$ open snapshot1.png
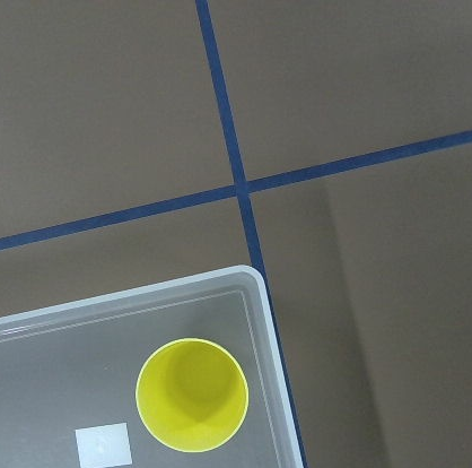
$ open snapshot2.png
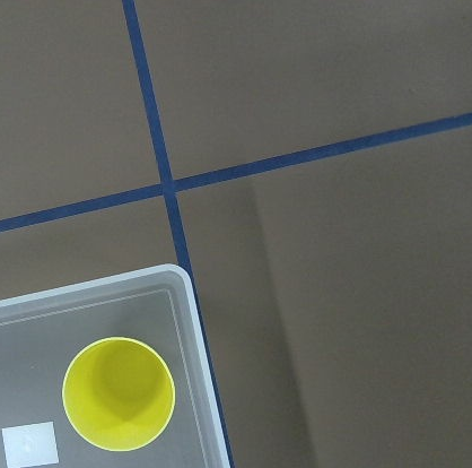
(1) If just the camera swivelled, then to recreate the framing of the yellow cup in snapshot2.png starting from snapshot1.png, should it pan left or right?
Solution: Right.
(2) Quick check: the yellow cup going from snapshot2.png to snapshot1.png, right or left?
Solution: Right.
